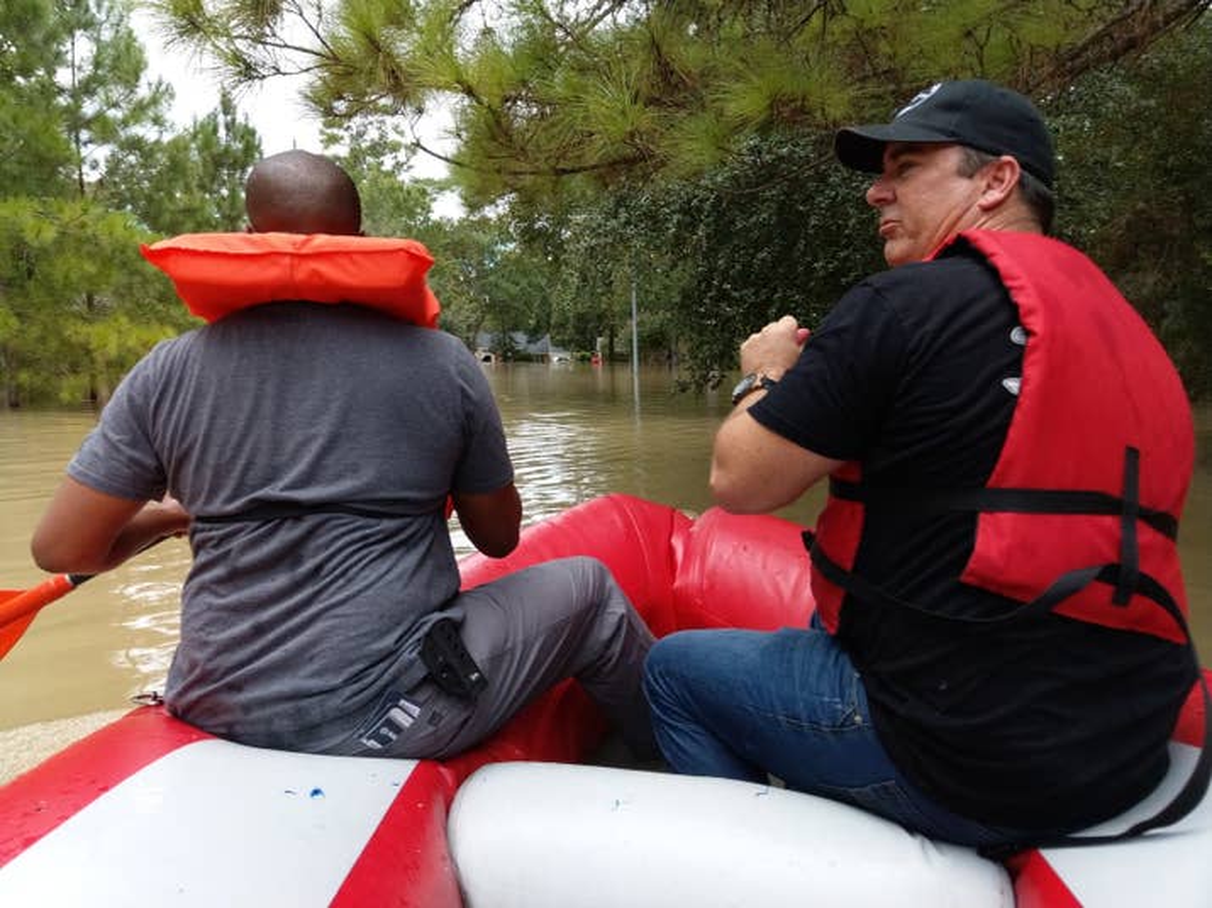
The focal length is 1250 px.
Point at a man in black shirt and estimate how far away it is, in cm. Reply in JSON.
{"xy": [931, 556], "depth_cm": 143.5}
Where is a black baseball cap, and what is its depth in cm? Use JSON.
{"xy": [958, 126], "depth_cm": 156.5}
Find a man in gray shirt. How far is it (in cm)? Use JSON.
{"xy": [338, 522], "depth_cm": 163.6}
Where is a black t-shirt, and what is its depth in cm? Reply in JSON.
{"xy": [938, 671], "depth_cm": 142.9}
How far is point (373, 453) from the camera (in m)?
1.648
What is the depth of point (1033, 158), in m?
1.575
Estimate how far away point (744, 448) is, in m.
1.487
